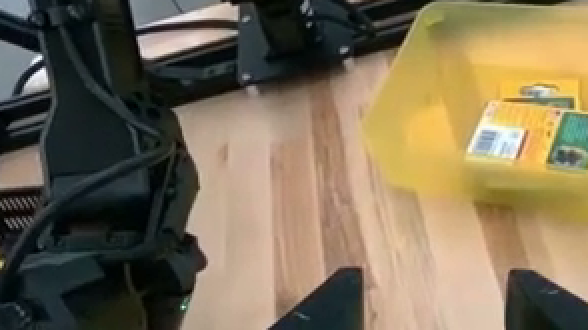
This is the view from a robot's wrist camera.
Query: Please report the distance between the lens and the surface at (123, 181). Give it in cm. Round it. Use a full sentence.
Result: Looking through the camera, the surface at (123, 181) is about 34 cm away.
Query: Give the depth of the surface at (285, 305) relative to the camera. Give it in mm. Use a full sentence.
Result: From the viewpoint of this photo, the surface at (285, 305) is 522 mm away.
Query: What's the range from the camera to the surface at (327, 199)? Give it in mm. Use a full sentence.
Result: The distance from the camera to the surface at (327, 199) is 583 mm.
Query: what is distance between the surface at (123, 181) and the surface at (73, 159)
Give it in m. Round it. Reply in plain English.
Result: Straight-line distance, the surface at (123, 181) to the surface at (73, 159): 0.03 m.
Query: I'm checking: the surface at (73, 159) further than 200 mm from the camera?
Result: yes
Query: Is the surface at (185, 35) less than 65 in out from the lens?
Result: yes
